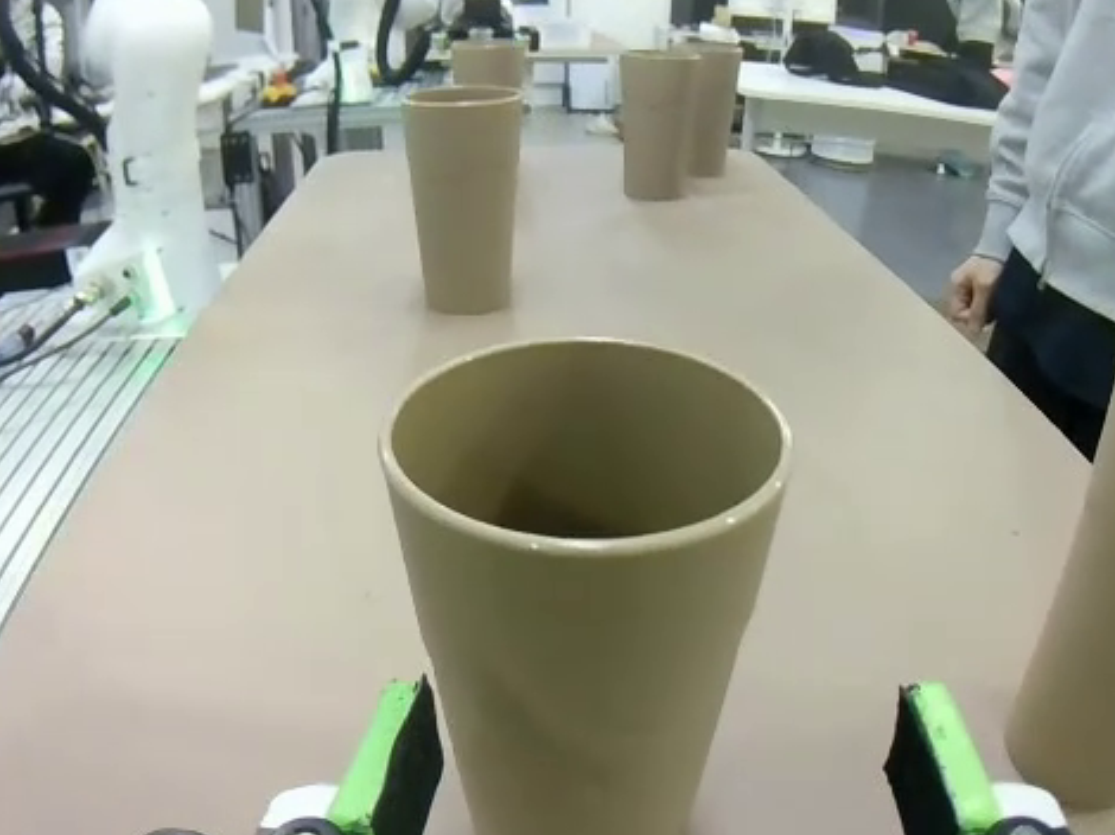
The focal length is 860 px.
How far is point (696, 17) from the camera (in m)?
5.22
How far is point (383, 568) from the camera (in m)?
0.38
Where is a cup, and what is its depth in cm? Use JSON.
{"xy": [587, 487], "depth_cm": 23.8}
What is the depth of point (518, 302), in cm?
65.6
